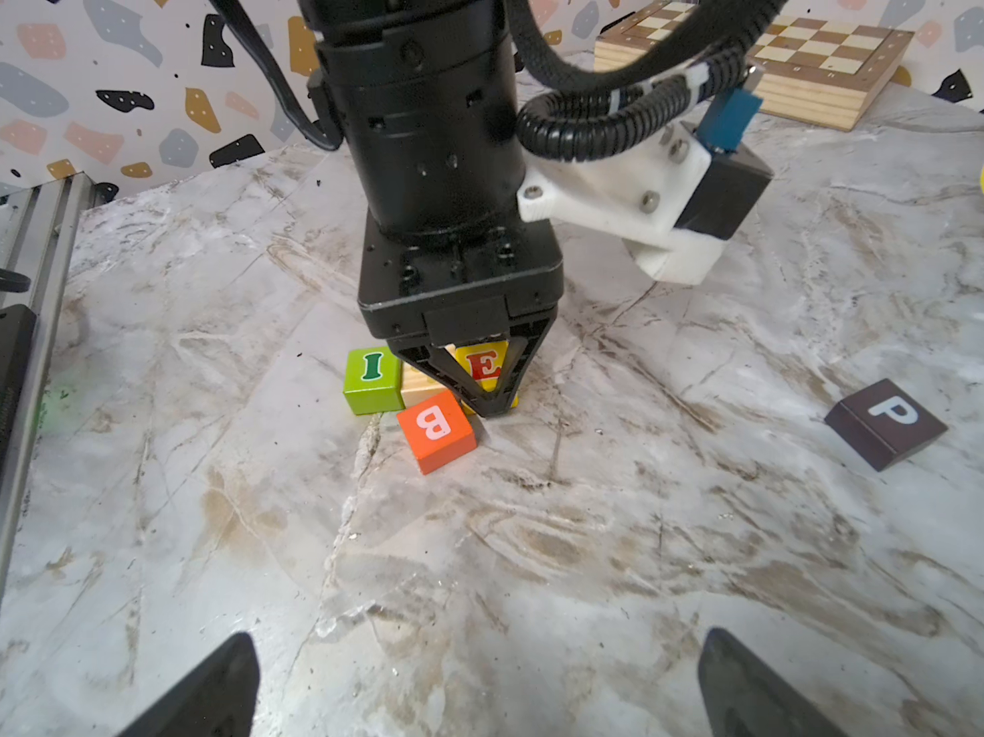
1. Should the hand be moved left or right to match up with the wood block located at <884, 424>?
right
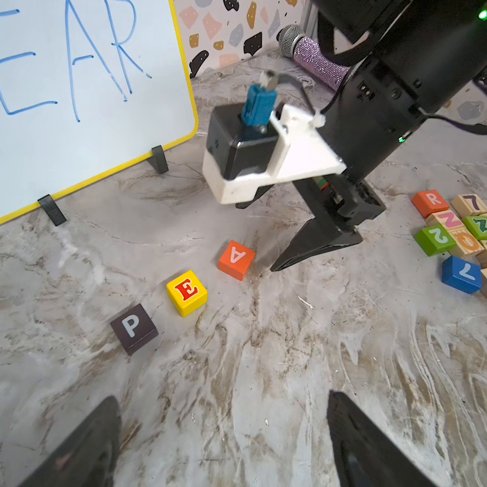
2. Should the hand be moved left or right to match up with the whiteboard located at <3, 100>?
left
